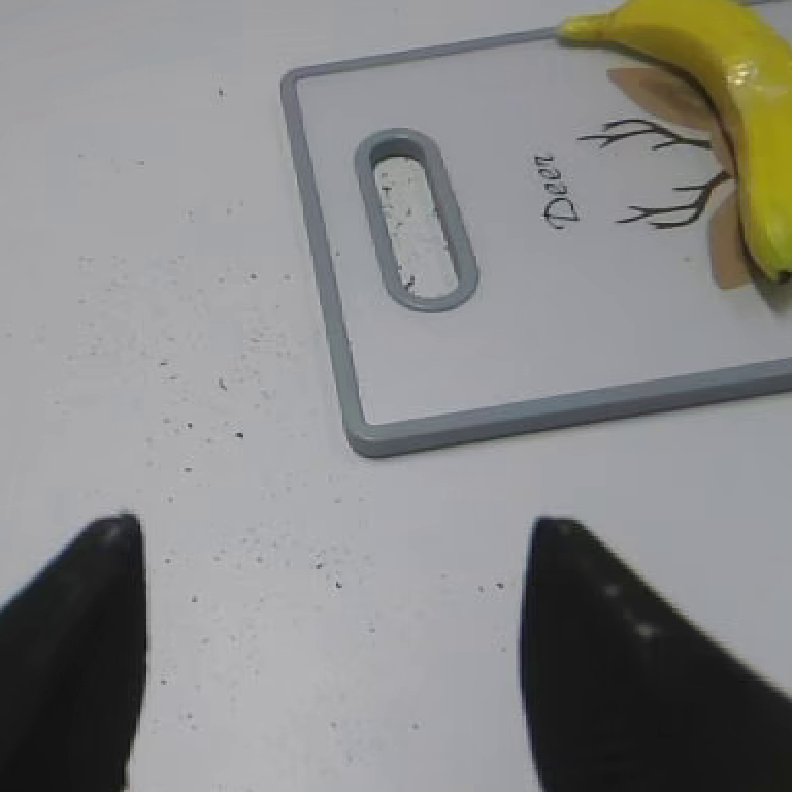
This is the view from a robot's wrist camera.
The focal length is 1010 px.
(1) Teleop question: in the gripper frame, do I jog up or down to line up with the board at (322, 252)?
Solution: down
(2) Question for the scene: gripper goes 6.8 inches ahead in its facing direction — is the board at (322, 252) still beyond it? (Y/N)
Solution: Y
